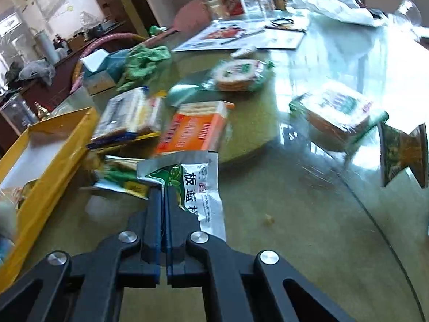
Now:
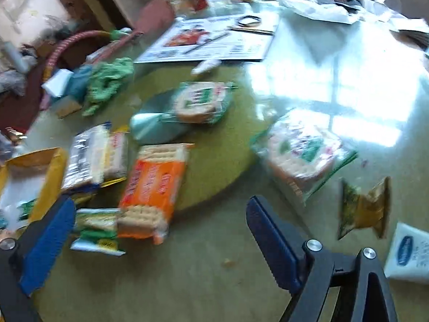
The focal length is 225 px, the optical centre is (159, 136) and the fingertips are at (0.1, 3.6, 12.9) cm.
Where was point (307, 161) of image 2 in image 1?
[346, 114]
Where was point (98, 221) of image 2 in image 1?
[129, 163]
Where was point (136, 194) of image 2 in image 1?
[173, 141]
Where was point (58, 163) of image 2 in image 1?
[88, 121]
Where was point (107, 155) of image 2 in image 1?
[143, 113]
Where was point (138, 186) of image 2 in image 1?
[176, 135]
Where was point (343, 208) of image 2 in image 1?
[386, 151]
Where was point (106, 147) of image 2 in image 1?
[143, 106]
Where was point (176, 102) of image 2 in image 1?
[216, 73]
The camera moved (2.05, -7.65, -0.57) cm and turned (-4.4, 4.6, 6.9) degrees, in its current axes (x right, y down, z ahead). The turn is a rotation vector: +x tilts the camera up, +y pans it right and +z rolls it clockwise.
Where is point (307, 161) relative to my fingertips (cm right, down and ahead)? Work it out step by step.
Match in image 1: (346, 114)
Lens distortion: too large to triangulate
Depth by eye ≈ 17.6 cm
Right of the camera ≈ 13.8 cm
Down from the camera ≈ 2.3 cm
From the fingertips = (right, down, depth) - fingertips = (13.8, 2.3, 17.6) - (0.1, 3.6, 12.9) = (13.7, -1.3, 4.7) cm
Is that point where the fingertips would close? no
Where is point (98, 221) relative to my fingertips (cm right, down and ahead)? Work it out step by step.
Match in image 1: (129, 163)
Lens distortion: too large to triangulate
Depth by eye ≈ 22.0 cm
Right of the camera ≈ -6.5 cm
Down from the camera ≈ 9.0 cm
From the fingertips = (right, down, depth) - fingertips = (-6.5, 9.0, 22.0) - (0.1, 3.6, 12.9) = (-6.6, 5.4, 9.1) cm
Is that point where the fingertips would close? no
